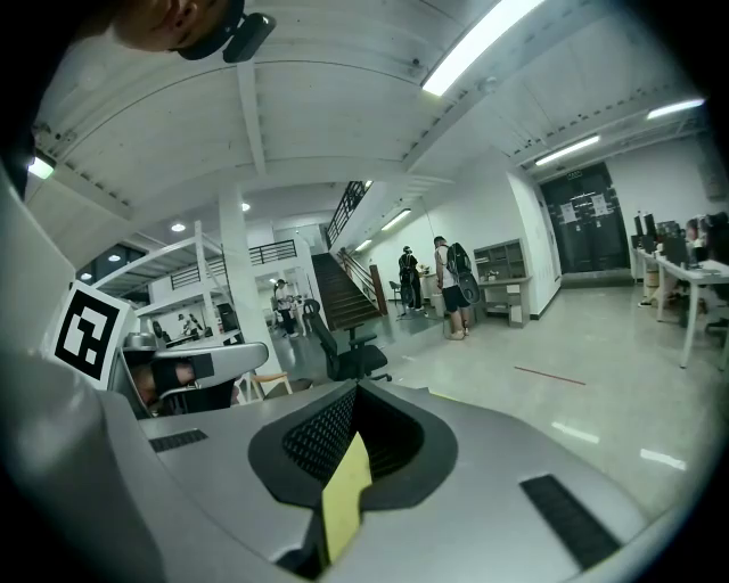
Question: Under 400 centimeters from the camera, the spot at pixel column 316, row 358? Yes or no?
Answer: yes

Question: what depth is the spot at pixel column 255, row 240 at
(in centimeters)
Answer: 525.7

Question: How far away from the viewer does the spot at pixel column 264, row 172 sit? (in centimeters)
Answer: 146.5

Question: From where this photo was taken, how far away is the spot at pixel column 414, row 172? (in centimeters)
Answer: 218.9

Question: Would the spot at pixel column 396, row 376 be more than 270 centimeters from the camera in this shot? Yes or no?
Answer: no

